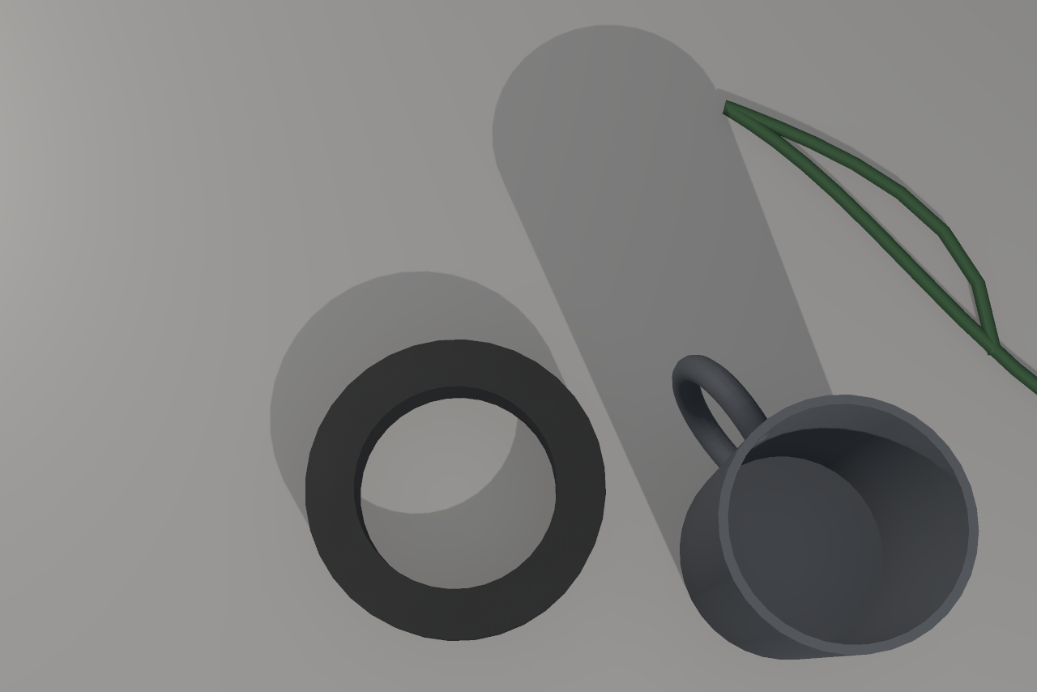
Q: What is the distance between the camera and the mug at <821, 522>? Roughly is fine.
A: The mug at <821, 522> has a depth from the camera of 559 mm.
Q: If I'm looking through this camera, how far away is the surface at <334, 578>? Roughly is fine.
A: The image puts the surface at <334, 578> at a depth of 535 mm.
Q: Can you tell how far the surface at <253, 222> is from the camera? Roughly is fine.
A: The surface at <253, 222> has a depth from the camera of 591 mm.
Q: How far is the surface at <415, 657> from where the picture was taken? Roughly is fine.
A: In this image, the depth of the surface at <415, 657> is roughly 553 mm.
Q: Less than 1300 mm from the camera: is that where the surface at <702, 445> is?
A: Yes
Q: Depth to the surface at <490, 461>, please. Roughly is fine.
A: The distance between the lens and the surface at <490, 461> is 569 mm.
